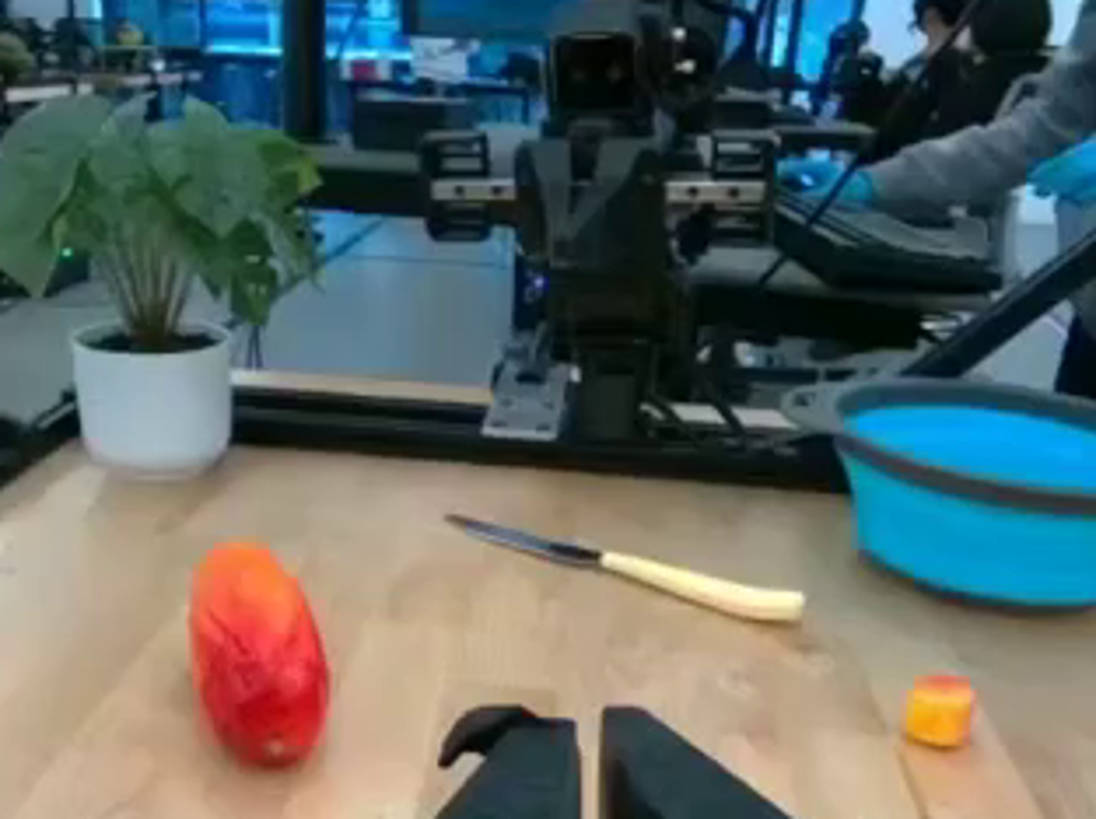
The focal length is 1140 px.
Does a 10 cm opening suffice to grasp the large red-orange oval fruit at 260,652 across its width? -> Yes.
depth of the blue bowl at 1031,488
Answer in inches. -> That's 20.9 in.
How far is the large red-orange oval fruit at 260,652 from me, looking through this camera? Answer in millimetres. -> That's 424 mm.
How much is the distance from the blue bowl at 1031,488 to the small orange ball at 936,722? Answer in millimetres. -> Somewhere around 141 mm.
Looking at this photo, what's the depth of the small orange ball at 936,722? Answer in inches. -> Roughly 18.2 in.
